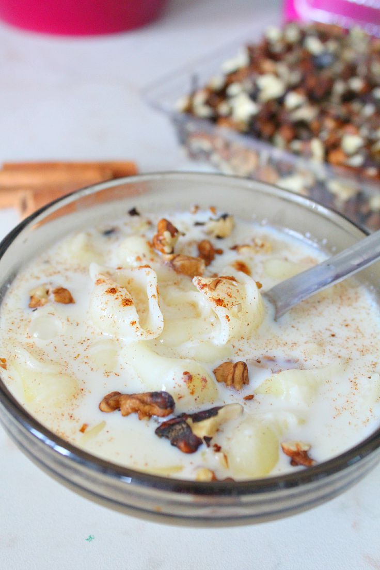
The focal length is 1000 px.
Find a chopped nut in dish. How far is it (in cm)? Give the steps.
Position in the image: (139, 404)
Opposite edges: (100, 402), (174, 405)
Size in the image = √((174 - 100)² + (405 - 402)²) = 74 px
Real size ≈ 2.3 cm
Distance = focal length × real size / size in the image = 1000 × 2.3 / 74 = 31.1 cm
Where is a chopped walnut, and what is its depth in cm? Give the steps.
Position in the image: (197, 426)
Opposite edges: (158, 437), (241, 409)
Size in the image = √((241 - 158)² + (437 - 409)²) = 88 px
Real size ≈ 2.6 cm
Distance = focal length × real size / size in the image = 1000 × 2.6 / 88 = 29.5 cm
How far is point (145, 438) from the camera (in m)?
0.302
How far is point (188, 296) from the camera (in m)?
0.351
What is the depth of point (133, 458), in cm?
29.5
